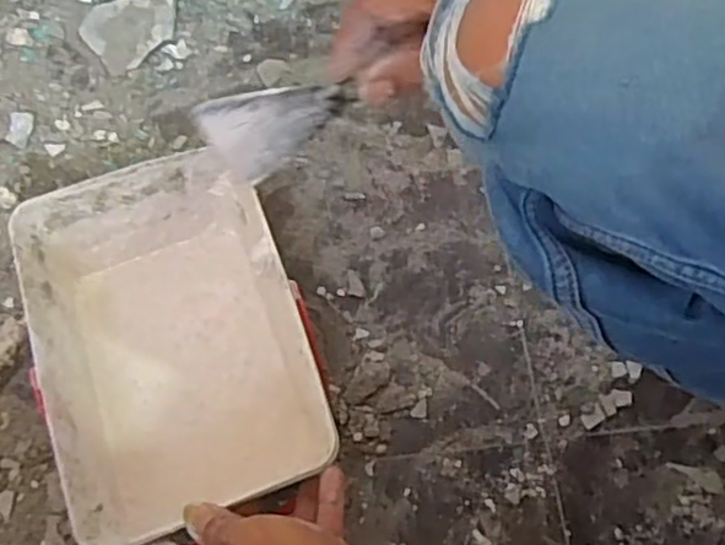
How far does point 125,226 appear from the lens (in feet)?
1.875

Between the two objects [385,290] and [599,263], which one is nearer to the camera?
[599,263]

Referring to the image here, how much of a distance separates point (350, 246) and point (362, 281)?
0.035 m

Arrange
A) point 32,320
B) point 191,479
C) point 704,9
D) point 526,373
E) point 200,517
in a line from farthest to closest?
1. point 526,373
2. point 191,479
3. point 32,320
4. point 200,517
5. point 704,9

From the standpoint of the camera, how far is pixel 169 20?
72.2cm

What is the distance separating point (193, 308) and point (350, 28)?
0.883ft

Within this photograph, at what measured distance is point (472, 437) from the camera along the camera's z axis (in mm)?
600

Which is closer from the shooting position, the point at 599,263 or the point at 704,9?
the point at 704,9

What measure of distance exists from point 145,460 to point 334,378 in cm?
15.7

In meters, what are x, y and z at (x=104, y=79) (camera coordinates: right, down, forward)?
(-0.241, -0.180, 0.703)

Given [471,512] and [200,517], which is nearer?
[200,517]

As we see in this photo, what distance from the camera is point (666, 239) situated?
279 millimetres

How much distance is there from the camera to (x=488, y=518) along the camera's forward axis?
57.6 centimetres

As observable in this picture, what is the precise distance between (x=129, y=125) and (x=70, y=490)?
35.9 cm

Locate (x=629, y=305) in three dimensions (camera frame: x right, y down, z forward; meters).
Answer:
(0.113, 0.014, 0.322)

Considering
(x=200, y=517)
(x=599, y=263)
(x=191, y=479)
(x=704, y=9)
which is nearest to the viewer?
(x=704, y=9)

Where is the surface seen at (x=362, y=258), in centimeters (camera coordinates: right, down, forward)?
(0.0, -1.2, 65.2)

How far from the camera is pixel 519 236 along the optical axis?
0.301 meters

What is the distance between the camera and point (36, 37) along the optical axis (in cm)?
71.2

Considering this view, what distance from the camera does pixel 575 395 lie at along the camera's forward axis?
2.017 feet

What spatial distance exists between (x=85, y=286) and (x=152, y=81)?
21.6cm

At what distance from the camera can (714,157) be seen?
0.830 ft

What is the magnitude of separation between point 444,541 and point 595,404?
6.45 inches
